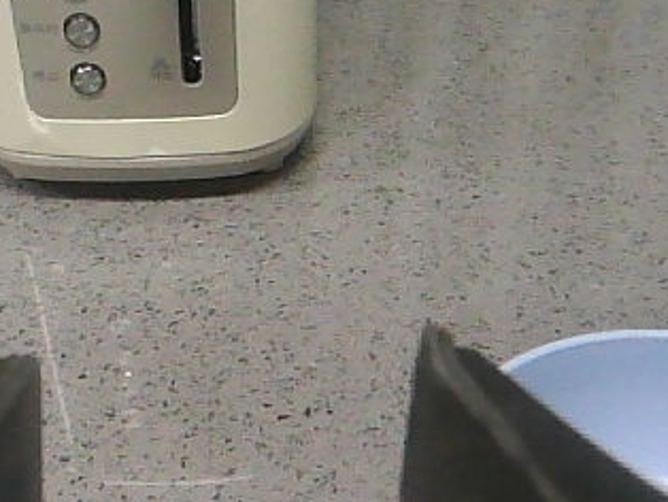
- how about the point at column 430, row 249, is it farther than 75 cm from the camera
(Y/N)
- N
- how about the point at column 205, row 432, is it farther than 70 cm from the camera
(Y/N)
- N
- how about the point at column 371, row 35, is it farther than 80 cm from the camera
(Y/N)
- N
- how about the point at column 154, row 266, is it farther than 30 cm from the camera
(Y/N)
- Y
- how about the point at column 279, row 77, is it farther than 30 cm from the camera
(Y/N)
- Y
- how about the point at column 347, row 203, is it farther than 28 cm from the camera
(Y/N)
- Y
